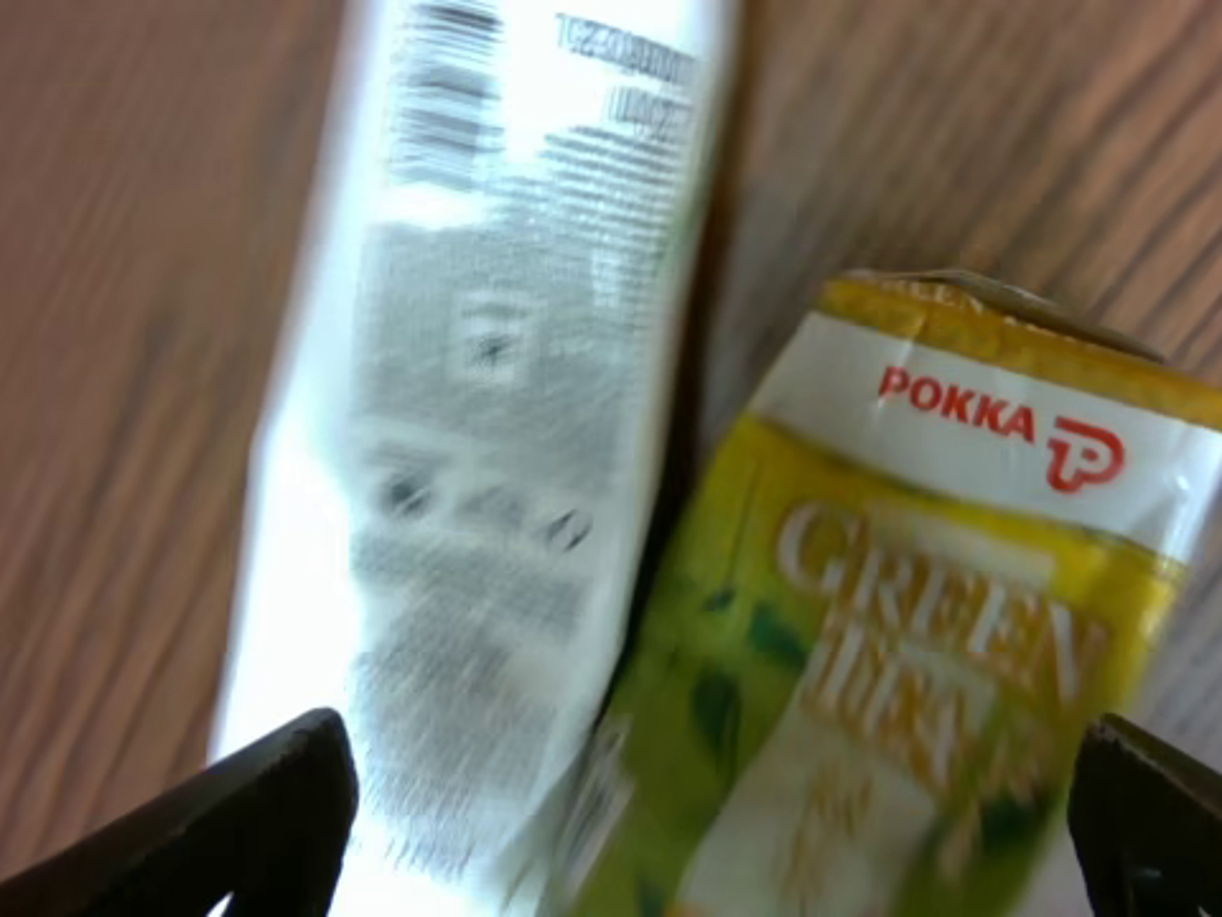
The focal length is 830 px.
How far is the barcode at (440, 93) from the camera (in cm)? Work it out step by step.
Real size ≈ 1.3 cm
Endpoints: (396, 92), (497, 96)
Size in the image = √((497 − 396)² + (96 − 92)²) = 101 px
Distance = focal length × real size ÷ size in the image = 830 × 1.3 ÷ 101 = 10.7 cm
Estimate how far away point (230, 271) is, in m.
0.153
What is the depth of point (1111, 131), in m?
0.139
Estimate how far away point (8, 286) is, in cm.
15.6
